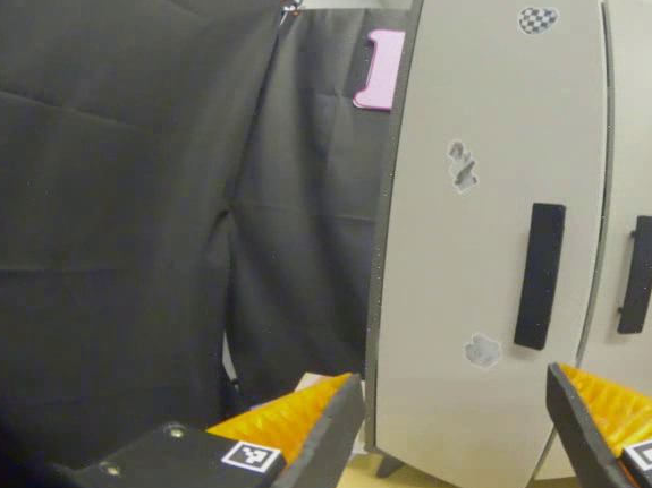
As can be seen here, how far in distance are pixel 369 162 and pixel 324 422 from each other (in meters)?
0.981

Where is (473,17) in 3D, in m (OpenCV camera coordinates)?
(0.169, -0.332, 0.352)

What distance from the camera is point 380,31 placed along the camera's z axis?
1019 millimetres

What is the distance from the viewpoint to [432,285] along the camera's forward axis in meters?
0.429

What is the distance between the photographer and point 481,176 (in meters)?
0.365

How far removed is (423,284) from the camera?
1.444ft

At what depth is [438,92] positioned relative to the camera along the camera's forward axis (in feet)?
1.333

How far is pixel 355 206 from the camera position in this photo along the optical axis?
1.032 meters

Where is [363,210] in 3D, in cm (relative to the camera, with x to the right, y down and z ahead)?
(10.6, -10.9, 102.5)

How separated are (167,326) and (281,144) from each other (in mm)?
708

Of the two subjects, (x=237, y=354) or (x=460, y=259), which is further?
(x=237, y=354)

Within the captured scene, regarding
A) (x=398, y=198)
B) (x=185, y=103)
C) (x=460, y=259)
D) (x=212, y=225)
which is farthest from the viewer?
(x=212, y=225)

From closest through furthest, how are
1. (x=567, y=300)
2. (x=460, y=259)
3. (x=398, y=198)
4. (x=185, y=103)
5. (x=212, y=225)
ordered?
(x=567, y=300), (x=460, y=259), (x=398, y=198), (x=185, y=103), (x=212, y=225)

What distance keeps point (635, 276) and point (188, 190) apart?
1.034 metres

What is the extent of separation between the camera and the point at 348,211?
1.036 metres

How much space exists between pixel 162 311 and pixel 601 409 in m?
1.033

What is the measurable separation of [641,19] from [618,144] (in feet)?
0.652

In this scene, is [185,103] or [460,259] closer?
[460,259]

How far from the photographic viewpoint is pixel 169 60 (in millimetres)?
854

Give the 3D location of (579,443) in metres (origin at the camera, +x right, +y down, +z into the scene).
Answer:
(0.067, 0.074, 0.075)

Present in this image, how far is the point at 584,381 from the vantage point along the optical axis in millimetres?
104

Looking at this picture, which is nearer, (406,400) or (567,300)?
(567,300)

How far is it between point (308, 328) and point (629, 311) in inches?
35.77
